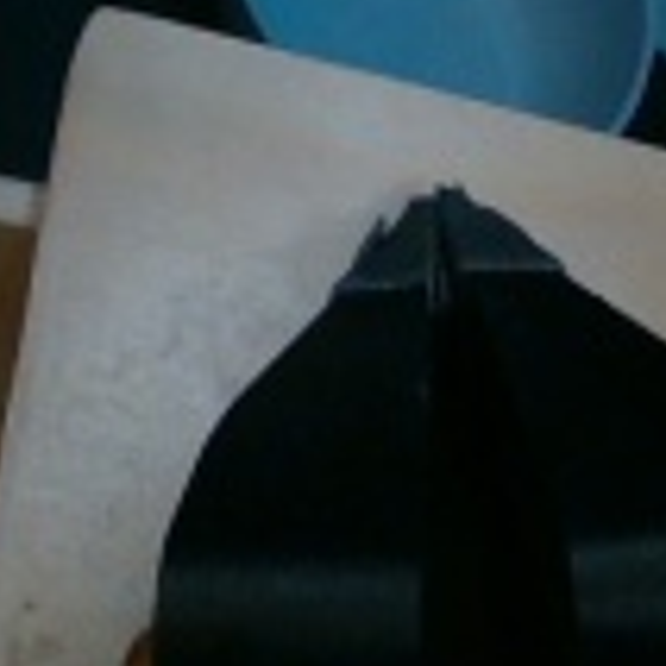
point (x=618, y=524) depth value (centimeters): 7.6
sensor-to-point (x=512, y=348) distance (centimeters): 10.1
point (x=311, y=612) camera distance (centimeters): 7.4
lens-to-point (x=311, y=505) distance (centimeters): 8.0
